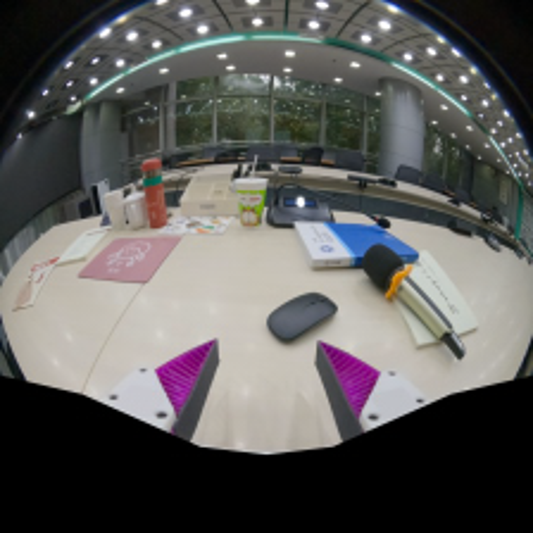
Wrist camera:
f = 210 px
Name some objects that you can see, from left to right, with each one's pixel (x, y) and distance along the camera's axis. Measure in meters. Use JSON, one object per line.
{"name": "pink mouse pad", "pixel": [127, 260], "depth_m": 0.431}
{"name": "white mug", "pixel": [134, 208], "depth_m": 0.542}
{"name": "red bottle", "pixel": [153, 182], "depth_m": 0.523}
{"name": "beige box", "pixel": [205, 196], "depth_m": 0.678}
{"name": "green and white cup", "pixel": [251, 191], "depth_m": 0.512}
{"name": "black office chair", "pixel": [262, 153], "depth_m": 2.425}
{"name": "black conference device", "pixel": [284, 210], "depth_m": 0.608}
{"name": "black office chair", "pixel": [286, 153], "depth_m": 4.151}
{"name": "black computer mouse", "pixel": [291, 320], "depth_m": 0.281}
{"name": "black office chair", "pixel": [312, 155], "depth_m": 2.574}
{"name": "blue and white book", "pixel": [327, 246], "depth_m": 0.447}
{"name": "black office chair", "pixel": [353, 160], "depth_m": 2.684}
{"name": "black conference device", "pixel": [362, 182], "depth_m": 1.524}
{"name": "microphone with black foam", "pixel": [384, 267], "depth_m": 0.325}
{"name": "black office chair", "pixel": [408, 174], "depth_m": 2.635}

